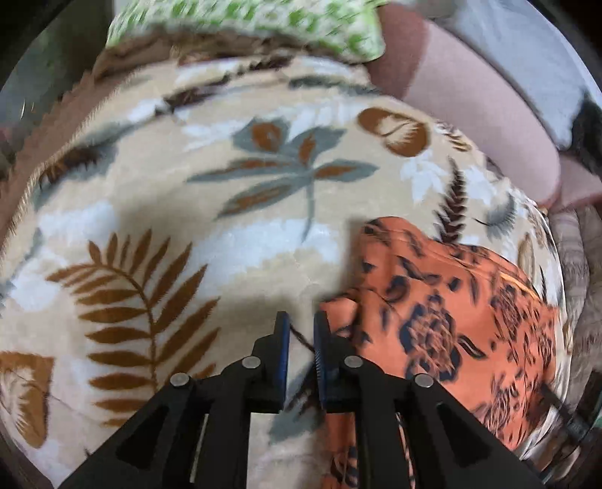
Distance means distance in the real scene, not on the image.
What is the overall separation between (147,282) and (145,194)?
0.268ft

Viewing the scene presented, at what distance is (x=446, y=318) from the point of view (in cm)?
15.4

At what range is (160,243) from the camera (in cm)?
15.6

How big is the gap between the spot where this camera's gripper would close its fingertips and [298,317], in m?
0.031

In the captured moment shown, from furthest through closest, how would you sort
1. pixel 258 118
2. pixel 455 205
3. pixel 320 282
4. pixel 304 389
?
pixel 455 205
pixel 258 118
pixel 320 282
pixel 304 389

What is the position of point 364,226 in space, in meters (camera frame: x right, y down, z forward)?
(0.059, -0.030, 0.206)

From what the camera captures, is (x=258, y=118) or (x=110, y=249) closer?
(x=110, y=249)

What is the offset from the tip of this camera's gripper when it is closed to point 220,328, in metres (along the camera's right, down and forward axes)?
(-0.054, 0.012, 0.015)

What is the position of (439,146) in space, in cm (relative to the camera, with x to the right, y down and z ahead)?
(24.3, -19.6, 31.4)

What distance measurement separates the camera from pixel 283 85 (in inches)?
9.66

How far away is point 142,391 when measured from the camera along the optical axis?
11.3 centimetres

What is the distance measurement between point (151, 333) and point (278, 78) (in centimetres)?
32.6

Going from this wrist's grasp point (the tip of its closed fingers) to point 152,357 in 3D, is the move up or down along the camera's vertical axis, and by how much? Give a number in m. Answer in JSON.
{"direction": "down", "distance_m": 0.033}

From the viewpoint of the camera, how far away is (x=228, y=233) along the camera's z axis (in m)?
0.172

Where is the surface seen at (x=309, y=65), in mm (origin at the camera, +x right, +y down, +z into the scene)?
(15, -294, 260)

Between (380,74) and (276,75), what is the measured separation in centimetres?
25.2

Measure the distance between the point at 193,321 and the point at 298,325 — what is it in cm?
7.4

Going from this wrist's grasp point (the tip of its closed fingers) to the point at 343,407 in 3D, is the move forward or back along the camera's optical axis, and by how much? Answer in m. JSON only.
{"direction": "back", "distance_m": 0.063}

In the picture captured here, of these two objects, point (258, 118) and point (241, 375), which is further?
point (258, 118)

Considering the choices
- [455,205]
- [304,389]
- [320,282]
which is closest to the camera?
[304,389]

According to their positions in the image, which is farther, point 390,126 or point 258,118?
point 390,126

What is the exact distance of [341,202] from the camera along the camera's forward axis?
210mm

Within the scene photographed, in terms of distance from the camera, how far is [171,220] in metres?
0.164

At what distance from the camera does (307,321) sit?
0.529ft

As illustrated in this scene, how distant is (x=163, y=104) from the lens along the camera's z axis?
0.195 metres

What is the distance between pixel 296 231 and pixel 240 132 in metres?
0.129

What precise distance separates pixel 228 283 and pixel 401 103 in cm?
45.6
